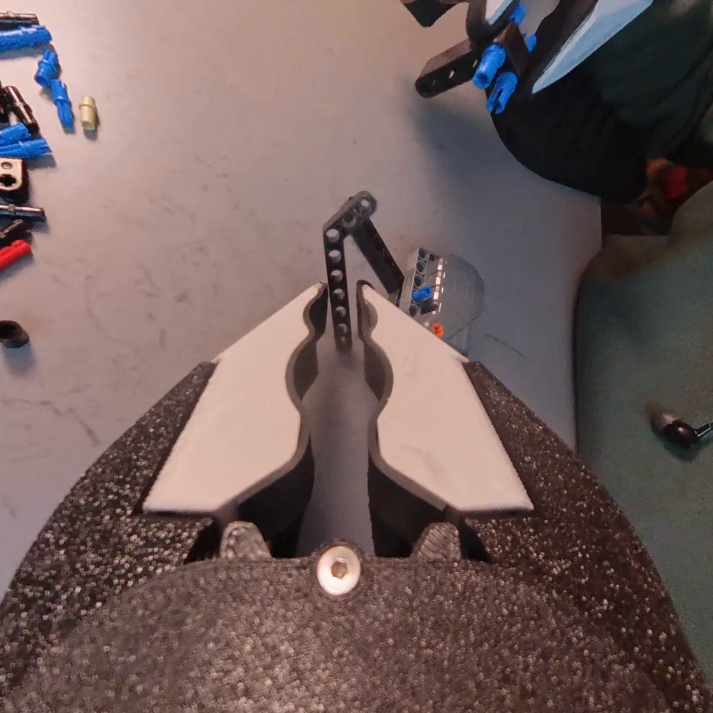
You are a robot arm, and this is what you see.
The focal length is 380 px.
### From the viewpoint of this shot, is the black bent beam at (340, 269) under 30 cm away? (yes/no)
Yes

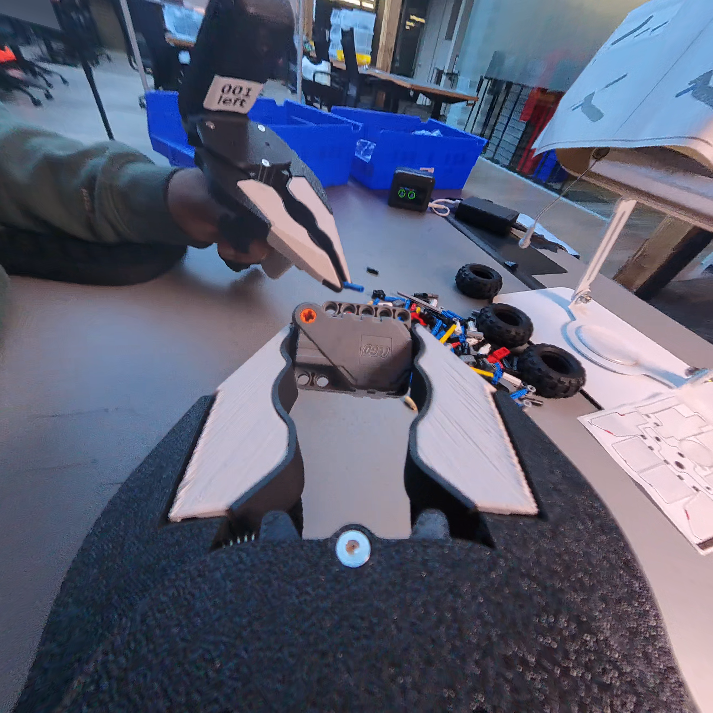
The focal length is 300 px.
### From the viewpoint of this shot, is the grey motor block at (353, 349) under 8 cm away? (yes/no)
No

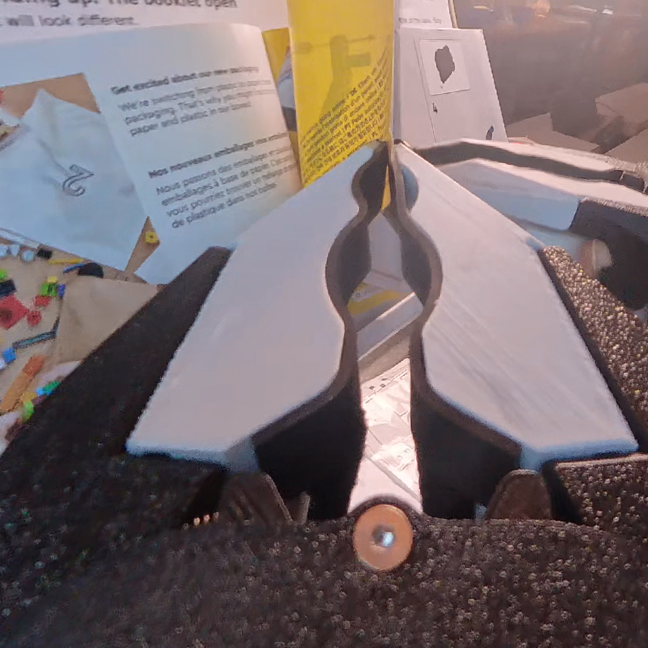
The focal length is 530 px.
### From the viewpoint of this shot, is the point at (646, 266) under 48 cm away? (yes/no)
Yes

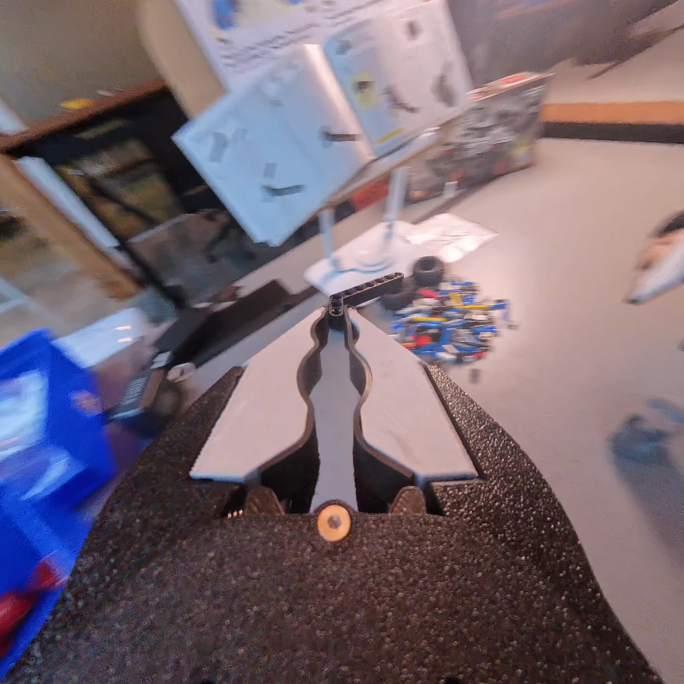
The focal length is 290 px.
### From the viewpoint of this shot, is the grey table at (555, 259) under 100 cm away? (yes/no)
Yes

